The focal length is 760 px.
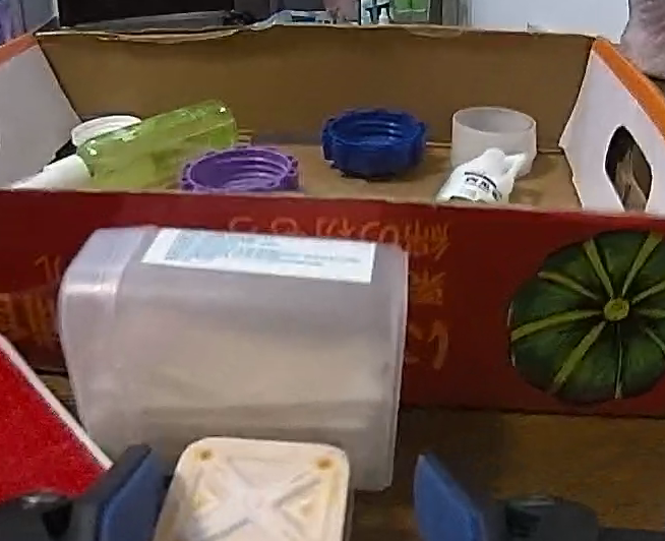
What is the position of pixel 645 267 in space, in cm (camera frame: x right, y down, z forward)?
(8.5, -0.1, 19.4)

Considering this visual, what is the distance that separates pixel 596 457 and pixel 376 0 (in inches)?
80.97

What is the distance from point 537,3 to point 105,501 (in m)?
1.595

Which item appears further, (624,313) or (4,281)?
(4,281)

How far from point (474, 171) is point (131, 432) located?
190 millimetres

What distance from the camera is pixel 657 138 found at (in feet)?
0.888

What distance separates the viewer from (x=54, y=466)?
0.169 metres

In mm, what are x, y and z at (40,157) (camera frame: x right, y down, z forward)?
(-161, -63, 393)

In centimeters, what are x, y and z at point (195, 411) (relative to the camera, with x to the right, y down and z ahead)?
(-3.4, 3.5, 18.2)

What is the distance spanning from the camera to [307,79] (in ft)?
1.343

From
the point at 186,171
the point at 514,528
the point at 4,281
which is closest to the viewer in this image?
the point at 514,528

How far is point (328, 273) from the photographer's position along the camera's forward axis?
0.579 feet

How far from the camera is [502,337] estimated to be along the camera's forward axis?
21.2 centimetres

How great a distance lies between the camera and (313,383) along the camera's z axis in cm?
17.6

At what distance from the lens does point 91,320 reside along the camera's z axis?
0.175 meters

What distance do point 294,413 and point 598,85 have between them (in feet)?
0.859

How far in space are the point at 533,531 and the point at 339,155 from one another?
301 mm

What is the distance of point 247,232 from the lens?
0.656ft

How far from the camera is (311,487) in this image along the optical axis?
160 mm

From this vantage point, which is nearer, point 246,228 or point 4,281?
point 246,228

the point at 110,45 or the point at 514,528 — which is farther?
the point at 110,45

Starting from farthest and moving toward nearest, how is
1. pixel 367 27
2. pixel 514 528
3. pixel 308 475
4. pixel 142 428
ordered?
pixel 367 27 > pixel 142 428 > pixel 308 475 > pixel 514 528

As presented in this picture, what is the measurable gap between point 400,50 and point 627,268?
0.773ft
